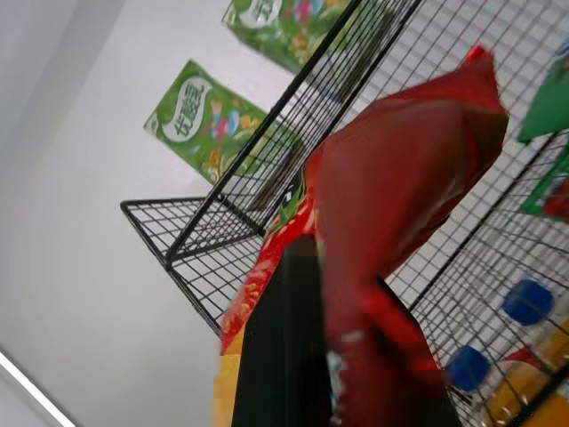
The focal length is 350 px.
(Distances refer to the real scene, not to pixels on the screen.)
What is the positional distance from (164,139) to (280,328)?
0.588 meters

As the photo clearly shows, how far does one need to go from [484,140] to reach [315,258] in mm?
47

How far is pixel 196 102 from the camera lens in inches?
22.50

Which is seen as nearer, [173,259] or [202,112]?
[173,259]

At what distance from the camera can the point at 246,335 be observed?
0.073m

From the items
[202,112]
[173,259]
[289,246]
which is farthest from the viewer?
[202,112]

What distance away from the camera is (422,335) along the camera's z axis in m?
0.069

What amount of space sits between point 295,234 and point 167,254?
0.175 m

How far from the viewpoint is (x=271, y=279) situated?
0.074 metres

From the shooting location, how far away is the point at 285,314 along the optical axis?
66 mm

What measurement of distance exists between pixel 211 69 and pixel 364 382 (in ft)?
1.927

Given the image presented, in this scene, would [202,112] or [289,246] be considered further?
[202,112]

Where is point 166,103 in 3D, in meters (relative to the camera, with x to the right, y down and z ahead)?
(-0.201, -0.190, 0.597)

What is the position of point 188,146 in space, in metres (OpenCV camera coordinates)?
(-0.157, -0.112, 0.573)

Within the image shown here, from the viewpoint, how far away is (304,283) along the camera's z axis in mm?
70

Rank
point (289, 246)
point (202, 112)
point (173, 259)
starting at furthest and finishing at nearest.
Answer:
point (202, 112) → point (173, 259) → point (289, 246)

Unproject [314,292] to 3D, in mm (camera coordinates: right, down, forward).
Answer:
(6, 15, 70)

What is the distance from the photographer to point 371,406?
61 millimetres

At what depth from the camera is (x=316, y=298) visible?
0.070m

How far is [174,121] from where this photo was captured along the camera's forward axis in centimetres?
58.8

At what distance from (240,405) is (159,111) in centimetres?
61.3

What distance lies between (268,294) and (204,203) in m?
0.189
